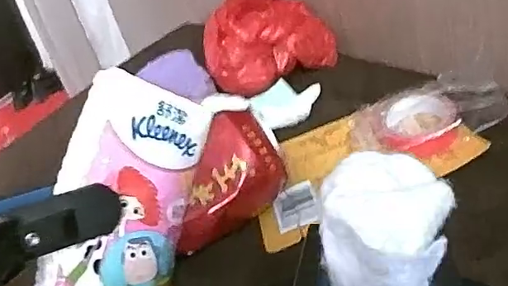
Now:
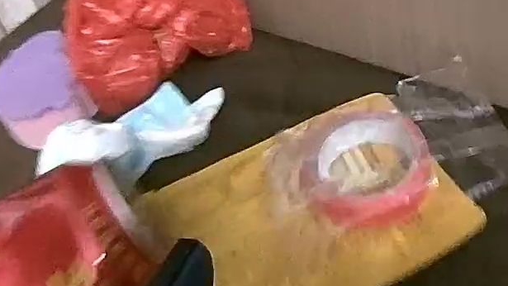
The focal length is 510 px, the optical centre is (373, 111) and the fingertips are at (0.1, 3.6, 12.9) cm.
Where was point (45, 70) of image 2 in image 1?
[177, 74]
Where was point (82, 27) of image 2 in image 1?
[221, 39]
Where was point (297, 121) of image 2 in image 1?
[371, 102]
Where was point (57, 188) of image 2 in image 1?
[223, 118]
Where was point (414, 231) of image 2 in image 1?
[446, 157]
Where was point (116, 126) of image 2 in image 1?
[248, 102]
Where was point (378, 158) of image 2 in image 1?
[424, 121]
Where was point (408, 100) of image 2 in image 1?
[444, 83]
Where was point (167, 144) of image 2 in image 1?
[281, 119]
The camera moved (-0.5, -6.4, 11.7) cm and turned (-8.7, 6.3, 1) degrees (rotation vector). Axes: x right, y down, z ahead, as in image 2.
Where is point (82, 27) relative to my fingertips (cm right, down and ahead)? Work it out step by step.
Same point in image 1: (221, 39)
Lens distortion: too large to triangulate
Depth ≈ 23.8 cm
Right of the camera ≈ -15.6 cm
Down from the camera ≈ -4.5 cm
Offset = (right, down, depth) - fingertips = (-15.6, -4.5, 23.8) - (0.1, 3.6, 12.9) = (-15.7, -8.1, 10.9) cm
If I closed now, would that point be between the fingertips? no
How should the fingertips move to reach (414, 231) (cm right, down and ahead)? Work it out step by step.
Same point in image 1: (446, 157)
Lens distortion: small
Corrected for the turn = (446, 157) rotated by (8.7, -6.3, -1) degrees = (389, 78)
Shift in y = 78 - 231 = -153 px
Pixels from centre = 78 - 111 = -33 px
Depth = (focal length * move down - pixels from centre * move ahead) / shift = (510 * (-6.4) - (-33) * 11.7) / (-153) = (-3264 - (-386.1)) / (-153) = -2877.9 / (-153) = 18.8 cm
Right of the camera = (x - centre x) * depth / focal length = (414 - 373) * 18.8 / 510 = 1.5 cm
Down from the camera = (y - centre y) * depth / focal length = (231 - 111) * 18.8 / 510 = 4.4 cm
Offset = (right, down, depth) - fingertips = (1.5, 4.4, 18.8) - (0.1, 3.6, 12.9) = (1.4, 0.8, 5.9) cm
If I closed now, would that point be between the fingertips? no
